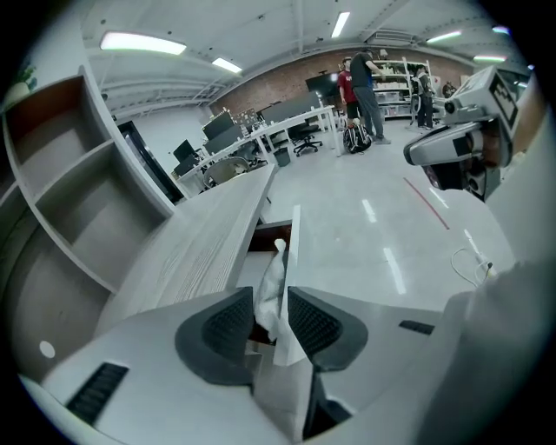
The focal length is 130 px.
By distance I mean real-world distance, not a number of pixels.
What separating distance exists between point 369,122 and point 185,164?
3933mm

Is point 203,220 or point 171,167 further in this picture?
point 171,167

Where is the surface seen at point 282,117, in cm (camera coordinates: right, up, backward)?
(6.5, 157.2, -165.6)

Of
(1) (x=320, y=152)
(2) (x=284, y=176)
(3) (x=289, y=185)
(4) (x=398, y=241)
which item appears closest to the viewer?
(4) (x=398, y=241)

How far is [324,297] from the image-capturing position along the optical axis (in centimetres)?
8.8

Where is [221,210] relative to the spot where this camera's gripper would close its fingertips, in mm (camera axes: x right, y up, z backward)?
(-90, 71, -73)

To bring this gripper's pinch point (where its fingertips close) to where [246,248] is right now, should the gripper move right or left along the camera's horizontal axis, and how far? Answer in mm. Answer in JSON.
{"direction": "left", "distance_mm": 38}

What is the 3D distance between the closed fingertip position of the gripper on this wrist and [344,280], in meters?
0.80

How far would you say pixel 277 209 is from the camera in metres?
1.53

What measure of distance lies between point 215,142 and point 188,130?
2376 millimetres

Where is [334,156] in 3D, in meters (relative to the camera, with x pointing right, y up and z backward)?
(0.960, 1.156, -2.029)

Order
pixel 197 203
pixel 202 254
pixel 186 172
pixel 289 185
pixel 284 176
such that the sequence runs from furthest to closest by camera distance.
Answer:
pixel 186 172 → pixel 284 176 → pixel 289 185 → pixel 197 203 → pixel 202 254

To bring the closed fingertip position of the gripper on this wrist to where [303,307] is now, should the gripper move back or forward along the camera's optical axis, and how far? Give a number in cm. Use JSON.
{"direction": "back", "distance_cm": 2.0}

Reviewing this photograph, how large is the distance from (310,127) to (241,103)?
3.12m

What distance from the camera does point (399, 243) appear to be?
710 millimetres

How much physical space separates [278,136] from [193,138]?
111.34 inches

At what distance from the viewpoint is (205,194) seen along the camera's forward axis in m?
0.31

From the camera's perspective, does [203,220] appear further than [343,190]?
No

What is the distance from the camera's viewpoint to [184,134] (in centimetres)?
299.9

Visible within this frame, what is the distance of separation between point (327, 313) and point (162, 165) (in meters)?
4.04

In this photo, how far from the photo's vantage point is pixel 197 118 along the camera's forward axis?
3364 mm

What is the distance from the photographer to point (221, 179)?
1534 millimetres

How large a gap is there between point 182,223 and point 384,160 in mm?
2218

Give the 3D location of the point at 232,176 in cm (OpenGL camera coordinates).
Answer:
(-59.7, 60.9, -160.1)

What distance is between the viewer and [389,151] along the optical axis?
154.0 centimetres

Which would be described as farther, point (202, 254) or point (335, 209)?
point (335, 209)

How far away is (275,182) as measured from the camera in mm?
2087
